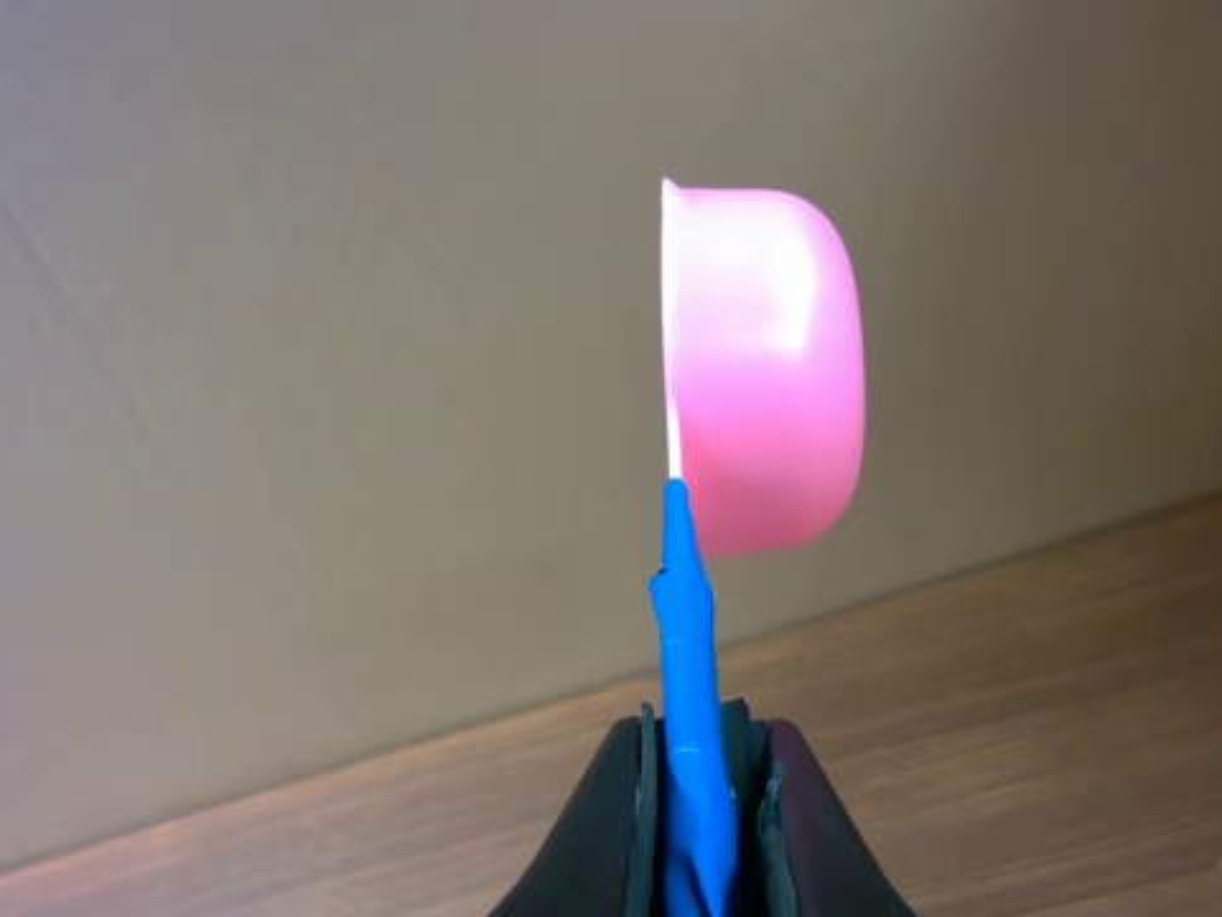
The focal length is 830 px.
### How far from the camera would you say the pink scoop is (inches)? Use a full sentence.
From the lens, the pink scoop is about 5.0 in away.

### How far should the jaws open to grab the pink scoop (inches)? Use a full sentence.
Measured across, the pink scoop comes to 1.2 in.

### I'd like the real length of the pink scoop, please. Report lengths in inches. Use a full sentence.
In real life, the pink scoop is about 2.3 in long.

